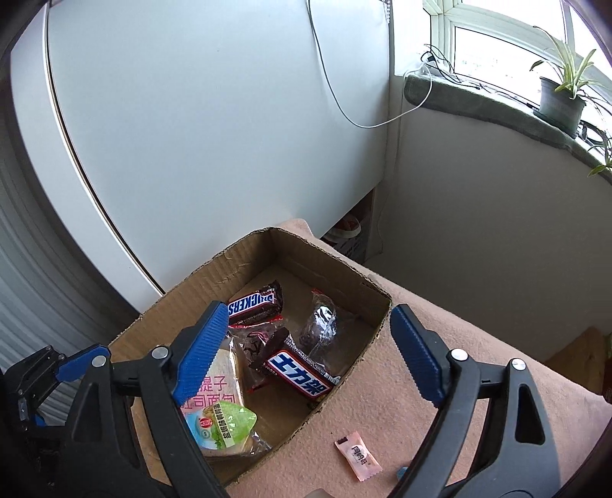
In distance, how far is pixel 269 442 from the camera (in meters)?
0.15

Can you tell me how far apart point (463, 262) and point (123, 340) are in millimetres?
798

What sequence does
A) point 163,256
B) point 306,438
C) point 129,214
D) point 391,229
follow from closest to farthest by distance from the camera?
point 306,438 < point 129,214 < point 163,256 < point 391,229

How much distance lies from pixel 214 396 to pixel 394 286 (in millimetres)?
222

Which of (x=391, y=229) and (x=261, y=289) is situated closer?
(x=261, y=289)

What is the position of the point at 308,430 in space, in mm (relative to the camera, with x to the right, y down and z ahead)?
(1, 168, 161)

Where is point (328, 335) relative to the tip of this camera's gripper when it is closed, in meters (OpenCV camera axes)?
(0.017, 0.045, 0.065)

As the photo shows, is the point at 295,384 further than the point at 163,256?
No

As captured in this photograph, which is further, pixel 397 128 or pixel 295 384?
pixel 397 128

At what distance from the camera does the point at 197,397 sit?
0.14m

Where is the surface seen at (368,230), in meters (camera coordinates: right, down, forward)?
(0.220, -0.040, 0.825)

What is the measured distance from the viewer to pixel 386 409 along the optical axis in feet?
0.55

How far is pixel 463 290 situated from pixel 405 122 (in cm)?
56.1

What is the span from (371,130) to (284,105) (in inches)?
11.27

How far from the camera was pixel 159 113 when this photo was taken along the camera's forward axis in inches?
6.57

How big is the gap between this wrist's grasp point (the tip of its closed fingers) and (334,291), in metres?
0.12

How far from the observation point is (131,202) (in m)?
0.18

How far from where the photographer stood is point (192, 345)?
0.08 m

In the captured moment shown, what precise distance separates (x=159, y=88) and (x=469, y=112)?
57.3 centimetres

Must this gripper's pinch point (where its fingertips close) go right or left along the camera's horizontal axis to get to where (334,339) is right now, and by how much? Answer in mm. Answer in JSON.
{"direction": "right", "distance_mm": 26}

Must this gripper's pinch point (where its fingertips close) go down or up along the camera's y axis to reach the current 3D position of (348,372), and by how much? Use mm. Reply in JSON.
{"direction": "down", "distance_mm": 55}

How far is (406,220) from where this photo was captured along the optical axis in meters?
0.69

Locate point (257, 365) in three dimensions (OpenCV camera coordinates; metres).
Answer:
(-0.039, 0.095, 0.162)

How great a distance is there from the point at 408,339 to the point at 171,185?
0.25 meters

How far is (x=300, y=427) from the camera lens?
118 mm

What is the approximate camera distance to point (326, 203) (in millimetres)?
481

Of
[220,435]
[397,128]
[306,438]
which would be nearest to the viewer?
[220,435]
